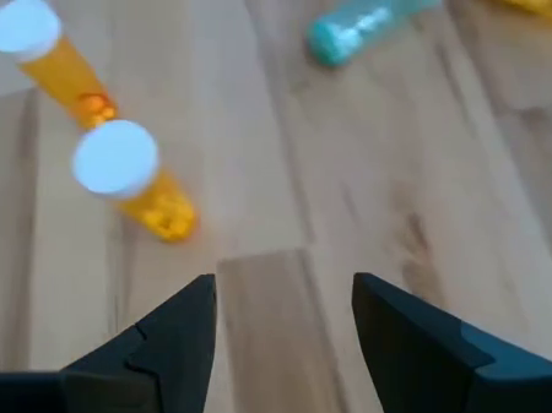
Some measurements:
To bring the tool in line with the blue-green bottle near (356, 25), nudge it right.
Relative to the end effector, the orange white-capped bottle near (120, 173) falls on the left.
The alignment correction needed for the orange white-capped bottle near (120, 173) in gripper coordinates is 5.2 centimeters left and 2.6 centimeters up.
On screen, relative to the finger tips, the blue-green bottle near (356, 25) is higher.
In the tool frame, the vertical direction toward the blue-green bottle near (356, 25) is up.
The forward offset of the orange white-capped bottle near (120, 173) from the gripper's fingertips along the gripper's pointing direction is 2.5 centimeters.
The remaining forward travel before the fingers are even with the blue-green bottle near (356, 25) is 11.1 centimeters.
